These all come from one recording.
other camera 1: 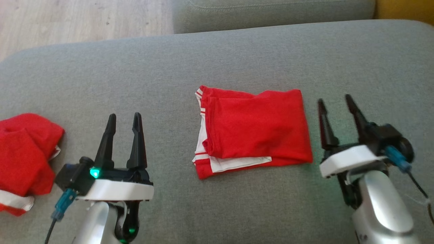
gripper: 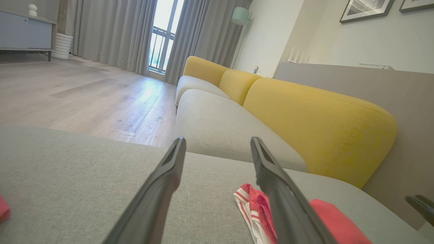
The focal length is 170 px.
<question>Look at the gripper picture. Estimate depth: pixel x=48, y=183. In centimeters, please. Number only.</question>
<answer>20.5</answer>
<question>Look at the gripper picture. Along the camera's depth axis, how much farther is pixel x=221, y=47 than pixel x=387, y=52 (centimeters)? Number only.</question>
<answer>233.5</answer>
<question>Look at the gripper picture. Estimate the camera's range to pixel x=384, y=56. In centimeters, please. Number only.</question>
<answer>108.2</answer>
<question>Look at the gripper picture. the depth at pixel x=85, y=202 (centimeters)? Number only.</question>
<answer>19.8</answer>
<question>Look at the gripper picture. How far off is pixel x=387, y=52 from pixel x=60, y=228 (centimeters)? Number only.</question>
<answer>172.9</answer>
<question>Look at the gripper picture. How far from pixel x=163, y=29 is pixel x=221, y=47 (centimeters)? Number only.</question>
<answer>117.9</answer>
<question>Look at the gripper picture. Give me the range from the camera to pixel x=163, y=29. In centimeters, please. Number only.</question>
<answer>321.1</answer>
